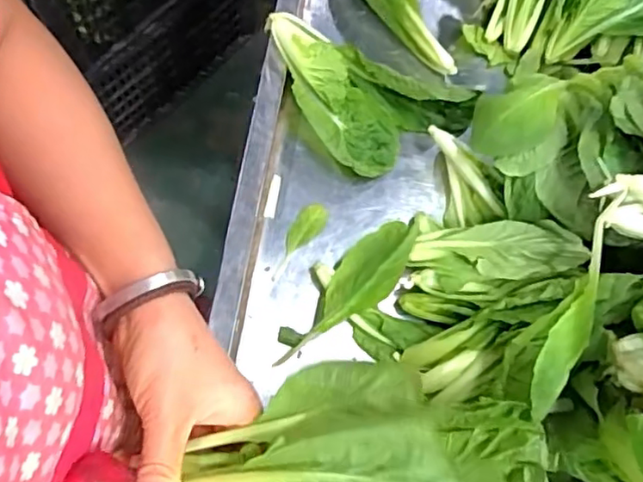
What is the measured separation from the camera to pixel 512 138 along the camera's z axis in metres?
0.43

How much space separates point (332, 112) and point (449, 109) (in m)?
0.10

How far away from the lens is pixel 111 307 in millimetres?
322

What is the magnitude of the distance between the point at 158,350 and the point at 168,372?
0.01m

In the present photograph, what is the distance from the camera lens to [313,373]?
31.9cm

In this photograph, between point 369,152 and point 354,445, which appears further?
point 369,152

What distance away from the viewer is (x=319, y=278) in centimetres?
46.2

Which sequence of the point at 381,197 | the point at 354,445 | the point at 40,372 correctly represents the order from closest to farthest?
1. the point at 40,372
2. the point at 354,445
3. the point at 381,197

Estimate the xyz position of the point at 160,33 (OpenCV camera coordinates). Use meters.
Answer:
(-0.327, -0.421, 1.234)

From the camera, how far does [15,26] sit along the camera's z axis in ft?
1.09

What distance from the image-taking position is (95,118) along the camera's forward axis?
346mm

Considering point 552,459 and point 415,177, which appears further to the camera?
point 415,177

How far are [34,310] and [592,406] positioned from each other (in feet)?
1.09

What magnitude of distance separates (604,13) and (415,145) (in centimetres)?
18.0

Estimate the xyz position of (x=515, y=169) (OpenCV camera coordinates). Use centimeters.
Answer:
(13.7, -5.0, 43.9)

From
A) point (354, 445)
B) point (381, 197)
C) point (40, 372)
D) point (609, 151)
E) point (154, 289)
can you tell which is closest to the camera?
point (40, 372)

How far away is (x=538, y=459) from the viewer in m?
0.31

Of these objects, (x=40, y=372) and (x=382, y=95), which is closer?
(x=40, y=372)

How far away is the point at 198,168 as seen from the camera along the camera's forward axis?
141.7cm

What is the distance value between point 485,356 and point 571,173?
0.14 m

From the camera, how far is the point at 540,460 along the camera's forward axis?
0.30 m

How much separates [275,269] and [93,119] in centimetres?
18.0

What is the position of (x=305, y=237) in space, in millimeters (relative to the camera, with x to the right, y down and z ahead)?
(-13, -2, 479)
